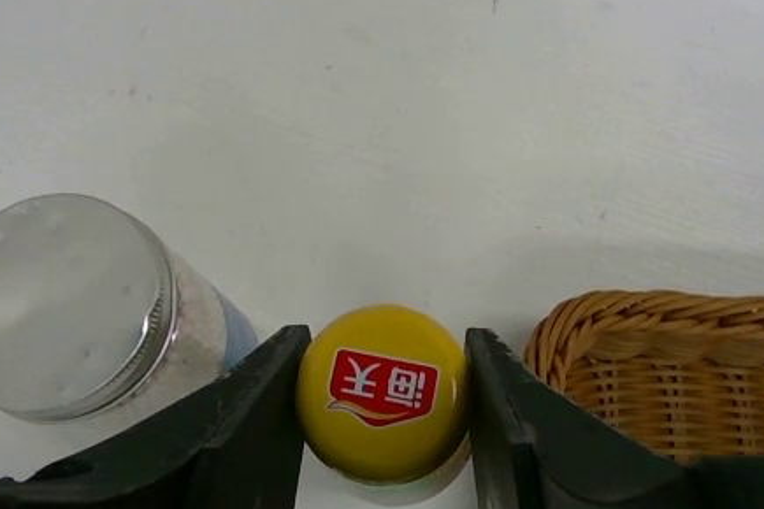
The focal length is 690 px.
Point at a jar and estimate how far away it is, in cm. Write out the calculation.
Location: (67, 318)
Edges: (4, 410), (158, 239)
Span in the image = √((158 - 4)² + (410 - 239)²) = 230 px
Actual span ≈ 5.5 cm
Distance = focal length × actual span / span in the image = 690 × 5.5 / 230 = 16.5 cm
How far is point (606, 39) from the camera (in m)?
0.36
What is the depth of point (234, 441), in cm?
8.8
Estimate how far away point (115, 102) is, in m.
0.35
